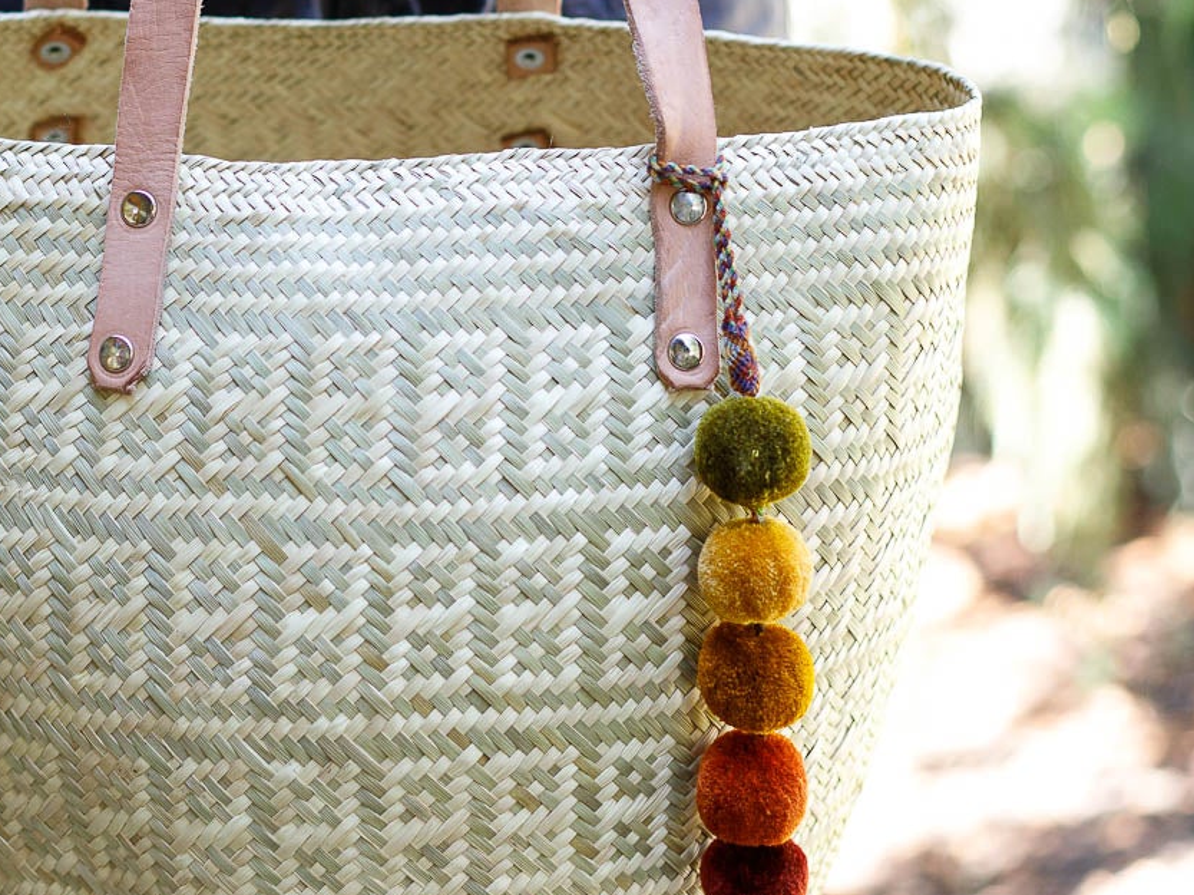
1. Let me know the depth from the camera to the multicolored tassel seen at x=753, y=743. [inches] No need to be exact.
46
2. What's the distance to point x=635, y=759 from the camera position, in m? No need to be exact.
1.18
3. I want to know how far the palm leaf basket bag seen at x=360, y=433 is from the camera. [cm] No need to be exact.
114
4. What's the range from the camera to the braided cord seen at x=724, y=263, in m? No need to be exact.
1.15
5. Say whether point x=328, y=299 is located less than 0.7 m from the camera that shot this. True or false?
False
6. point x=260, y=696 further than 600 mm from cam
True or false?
True
